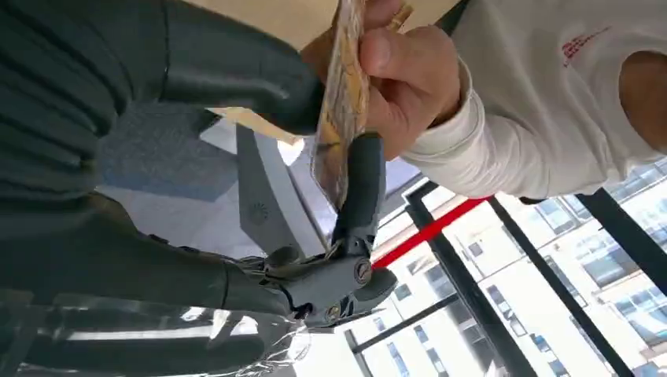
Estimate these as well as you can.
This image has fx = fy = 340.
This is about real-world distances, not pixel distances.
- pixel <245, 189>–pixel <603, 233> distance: 307.6 cm
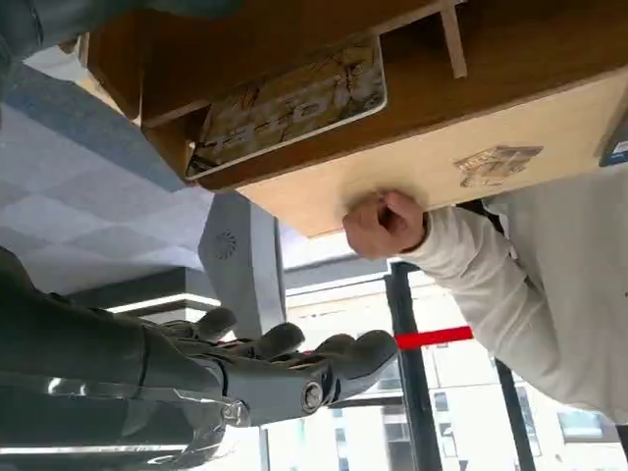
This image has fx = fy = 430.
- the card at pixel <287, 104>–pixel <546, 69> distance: 7.4 cm
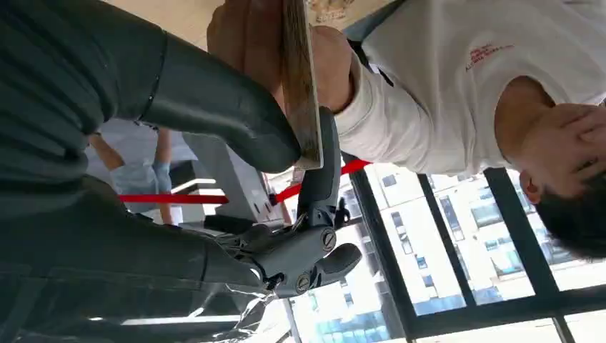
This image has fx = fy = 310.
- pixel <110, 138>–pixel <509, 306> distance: 372.7 cm
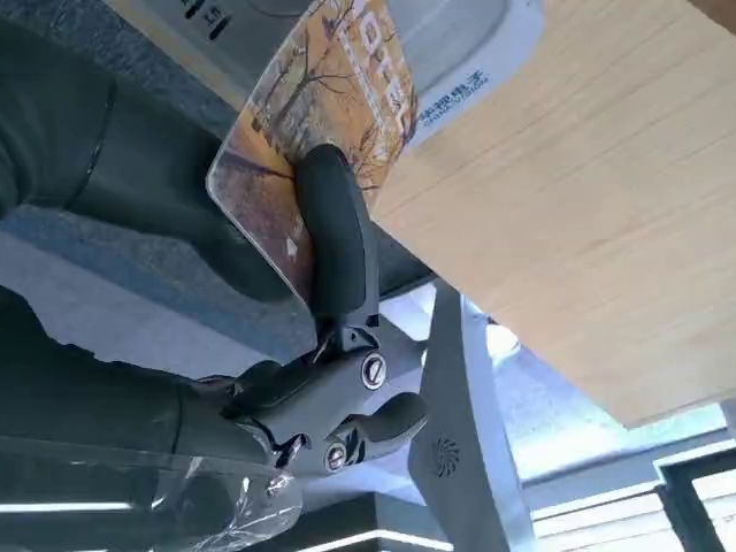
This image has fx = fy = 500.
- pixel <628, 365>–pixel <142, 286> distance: 137.7 cm
